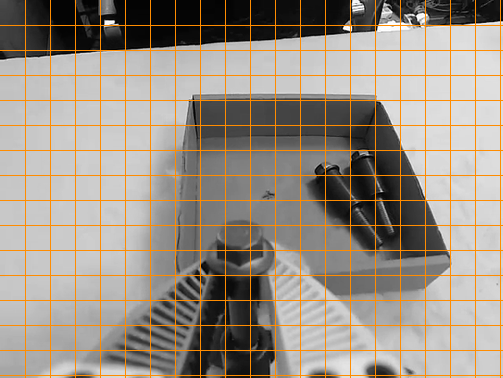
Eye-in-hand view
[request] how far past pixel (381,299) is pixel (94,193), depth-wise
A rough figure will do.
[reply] The difference in camera distance, pixel (94,193) minus pixel (381,299), is 2 inches.
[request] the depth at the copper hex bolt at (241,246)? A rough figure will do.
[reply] The camera is separated from the copper hex bolt at (241,246) by 4 inches.
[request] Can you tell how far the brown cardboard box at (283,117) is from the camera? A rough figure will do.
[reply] The distance between the lens and the brown cardboard box at (283,117) is 12 inches.
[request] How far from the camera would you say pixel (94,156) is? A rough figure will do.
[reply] The z-distance from the camera to pixel (94,156) is 12 inches.
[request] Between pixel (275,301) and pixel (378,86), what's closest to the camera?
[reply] Checking pixel (275,301) against pixel (378,86), the one with less depth is pixel (275,301).
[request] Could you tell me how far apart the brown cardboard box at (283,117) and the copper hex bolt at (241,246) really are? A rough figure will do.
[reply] The direct distance between the brown cardboard box at (283,117) and the copper hex bolt at (241,246) works out to 8 inches.
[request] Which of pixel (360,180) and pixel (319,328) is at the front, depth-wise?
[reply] In the depth comparison of pixel (360,180) and pixel (319,328), the closer one is pixel (319,328).
